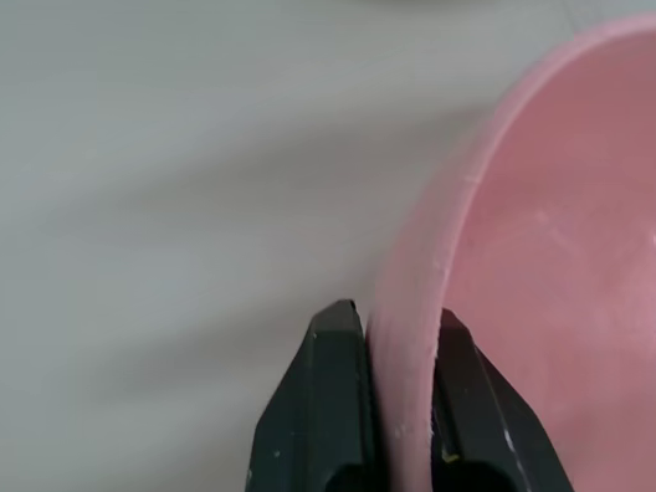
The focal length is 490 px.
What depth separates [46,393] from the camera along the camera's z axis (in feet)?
0.39

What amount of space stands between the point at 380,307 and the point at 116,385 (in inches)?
3.27

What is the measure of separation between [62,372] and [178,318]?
0.099 ft

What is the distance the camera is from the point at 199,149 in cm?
14.3

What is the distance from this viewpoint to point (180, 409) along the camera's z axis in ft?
0.41

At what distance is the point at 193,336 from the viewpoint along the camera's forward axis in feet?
0.43

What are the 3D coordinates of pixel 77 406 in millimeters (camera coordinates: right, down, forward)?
(-62, 40, 118)

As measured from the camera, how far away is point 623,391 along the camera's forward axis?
141mm

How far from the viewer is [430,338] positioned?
0.06 meters

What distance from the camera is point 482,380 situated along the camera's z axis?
6.6 cm

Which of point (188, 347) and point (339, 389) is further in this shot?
point (188, 347)

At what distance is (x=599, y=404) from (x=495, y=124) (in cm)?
11.1

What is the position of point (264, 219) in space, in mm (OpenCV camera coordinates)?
(-19, -8, 144)

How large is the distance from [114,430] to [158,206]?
59 millimetres

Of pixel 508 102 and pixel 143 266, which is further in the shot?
pixel 143 266

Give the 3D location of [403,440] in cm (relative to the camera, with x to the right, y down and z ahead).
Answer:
(1.0, 2.5, 6.1)

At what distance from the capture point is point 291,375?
0.07 m

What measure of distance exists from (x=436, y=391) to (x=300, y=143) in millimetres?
104

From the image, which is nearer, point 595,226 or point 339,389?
point 339,389

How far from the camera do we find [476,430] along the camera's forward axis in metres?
0.06
